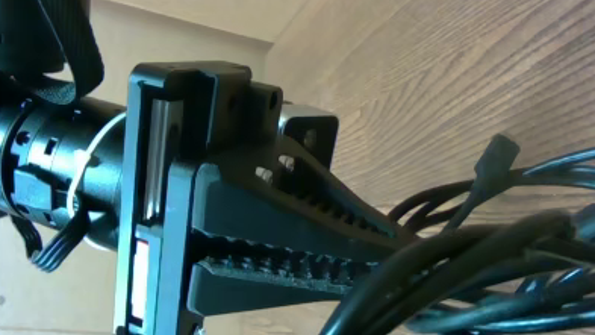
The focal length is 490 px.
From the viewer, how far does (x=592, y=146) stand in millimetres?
292

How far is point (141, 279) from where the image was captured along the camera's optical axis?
0.16 meters

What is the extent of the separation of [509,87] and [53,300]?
81.3cm

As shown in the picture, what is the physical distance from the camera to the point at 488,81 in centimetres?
38.8

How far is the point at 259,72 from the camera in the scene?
3.413 feet

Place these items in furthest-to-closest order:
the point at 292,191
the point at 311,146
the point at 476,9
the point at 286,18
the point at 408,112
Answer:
the point at 286,18
the point at 408,112
the point at 476,9
the point at 311,146
the point at 292,191

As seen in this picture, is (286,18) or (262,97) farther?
(286,18)

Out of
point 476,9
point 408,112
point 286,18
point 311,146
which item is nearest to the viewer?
point 311,146

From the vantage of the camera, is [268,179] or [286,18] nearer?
[268,179]

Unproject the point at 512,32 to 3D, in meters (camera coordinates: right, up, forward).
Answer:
(0.159, 0.099, 0.371)

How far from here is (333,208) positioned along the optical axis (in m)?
0.18

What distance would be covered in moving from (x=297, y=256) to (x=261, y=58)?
917 millimetres

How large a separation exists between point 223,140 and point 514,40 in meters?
0.28

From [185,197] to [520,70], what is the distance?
0.970ft

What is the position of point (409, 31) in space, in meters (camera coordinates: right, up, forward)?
(0.114, 0.139, 0.511)

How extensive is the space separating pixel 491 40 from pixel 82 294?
787 mm

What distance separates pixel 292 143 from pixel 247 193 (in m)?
0.05

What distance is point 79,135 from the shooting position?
0.17 m

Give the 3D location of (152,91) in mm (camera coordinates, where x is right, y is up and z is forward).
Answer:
(-44, 23, 148)

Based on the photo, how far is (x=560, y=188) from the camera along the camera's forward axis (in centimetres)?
31.3

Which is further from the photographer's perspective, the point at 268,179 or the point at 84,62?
the point at 84,62

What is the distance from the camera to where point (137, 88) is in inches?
5.76

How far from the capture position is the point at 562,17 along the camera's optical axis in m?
0.33
